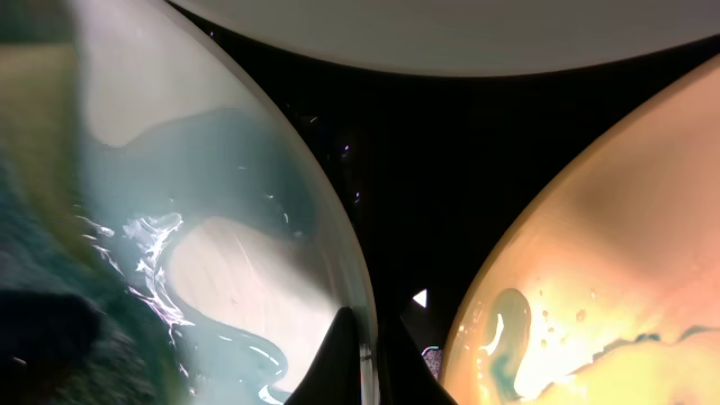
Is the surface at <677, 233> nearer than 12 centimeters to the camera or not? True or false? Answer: True.
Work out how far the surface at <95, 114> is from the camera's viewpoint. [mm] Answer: I'd say 92 millimeters.
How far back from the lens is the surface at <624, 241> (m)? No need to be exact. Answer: Estimated at 0.09 meters.
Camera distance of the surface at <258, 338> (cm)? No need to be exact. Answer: That's 11 centimeters.
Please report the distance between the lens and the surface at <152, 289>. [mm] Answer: About 108 millimeters.
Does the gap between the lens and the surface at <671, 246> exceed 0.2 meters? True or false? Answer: False.
